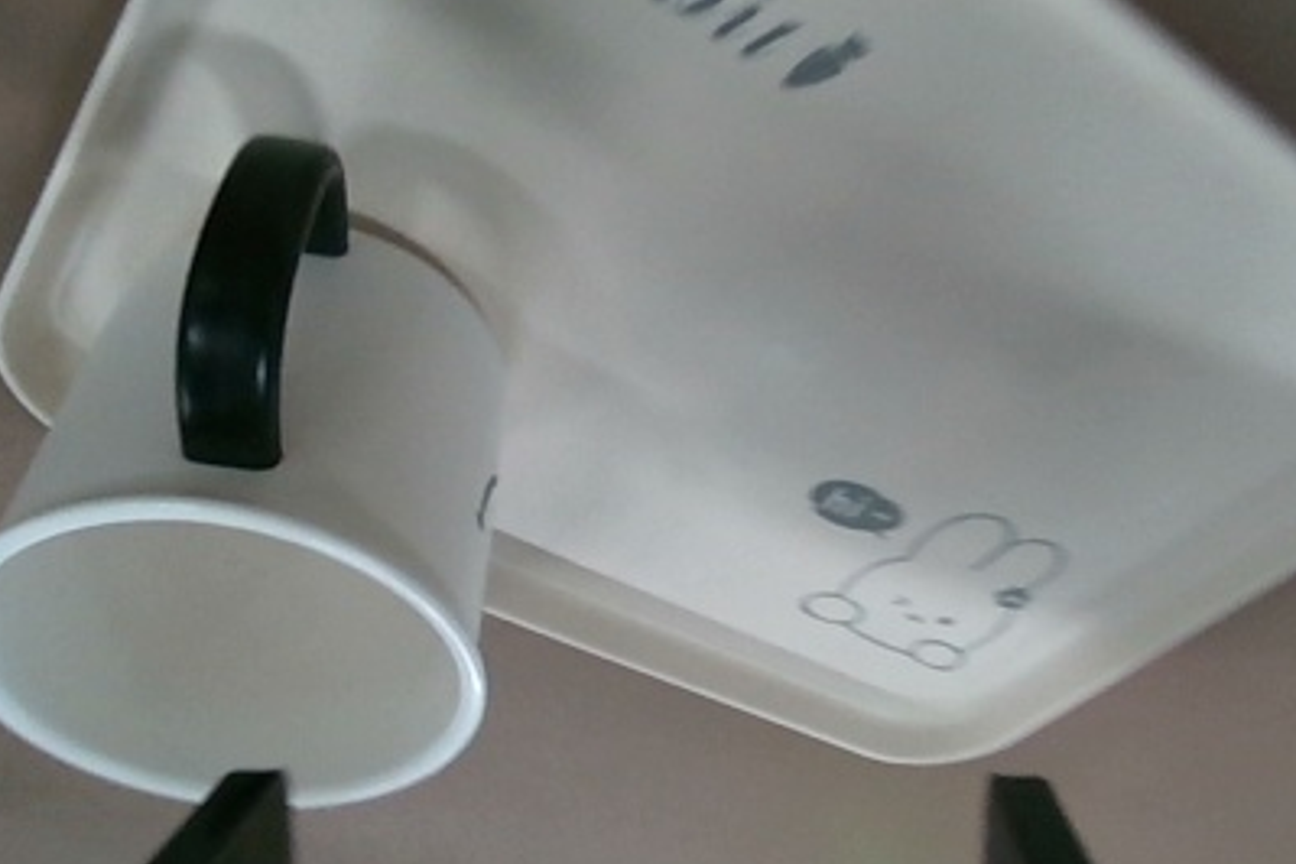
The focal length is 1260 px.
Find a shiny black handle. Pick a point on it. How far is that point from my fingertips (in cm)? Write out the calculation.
Where the fingertips would meet: pixel (636, 850), depth ~ 16.4 cm
Shiny black handle: pixel (274, 212), depth ~ 20.4 cm
Ahead = object depth - fingertip depth = 20.4 - 16.4 = 4.0 cm
Right of the fingertips ~ -6.1 cm
Down from the fingertips ~ -8.8 cm
Straight-line distance = sqrt(ahead**2 + right**2 + down**2) = sqrt(4.0**2 + (-6.1)**2 + (-8.8)**2) = 11.4 cm
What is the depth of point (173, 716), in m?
0.26
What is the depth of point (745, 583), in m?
0.35
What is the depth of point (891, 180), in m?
0.26
